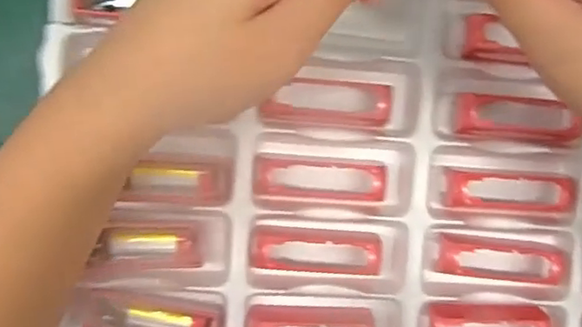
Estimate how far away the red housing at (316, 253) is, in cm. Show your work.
Edges: (250, 246), (383, 255)
True size ≈ 8.4 cm
Size in pixels = √((383 − 250)² + (255 − 246)²) = 133 px
Focal length ≈ 620 px
Distance from the camera = focal length × true size / size in pixels = 620 × 8.4 / 133 = 39.2 cm
